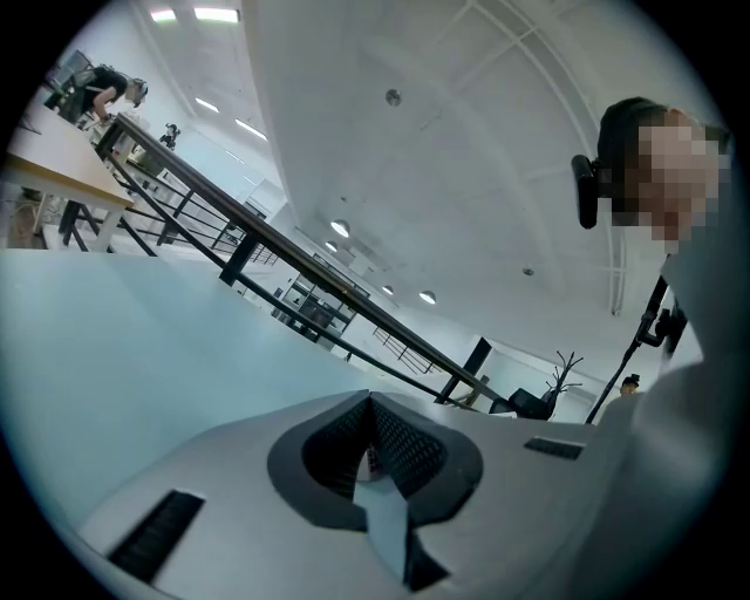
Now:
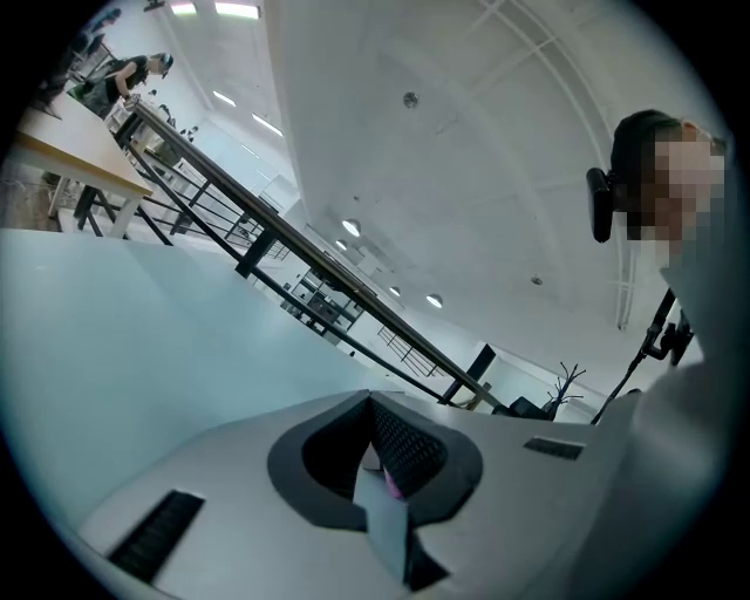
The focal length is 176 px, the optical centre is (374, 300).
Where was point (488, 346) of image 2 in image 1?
[483, 339]
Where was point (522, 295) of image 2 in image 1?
[514, 287]
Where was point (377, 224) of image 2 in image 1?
[366, 224]
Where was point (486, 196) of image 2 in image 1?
[473, 190]
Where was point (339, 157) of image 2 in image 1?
[324, 158]
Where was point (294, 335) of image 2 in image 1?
[286, 342]
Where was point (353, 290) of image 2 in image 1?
[344, 293]
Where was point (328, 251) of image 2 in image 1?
[318, 253]
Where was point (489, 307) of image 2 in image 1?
[482, 301]
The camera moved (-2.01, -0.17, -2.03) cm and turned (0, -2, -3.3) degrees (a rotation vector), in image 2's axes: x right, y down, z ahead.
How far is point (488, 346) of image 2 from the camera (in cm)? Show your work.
Same point in image 1: (483, 339)
Lens distortion: too large to triangulate
Estimated depth ≈ 421.5 cm
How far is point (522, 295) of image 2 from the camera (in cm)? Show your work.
Same point in image 1: (514, 287)
Lens distortion: too large to triangulate
Estimated depth ≈ 281.4 cm
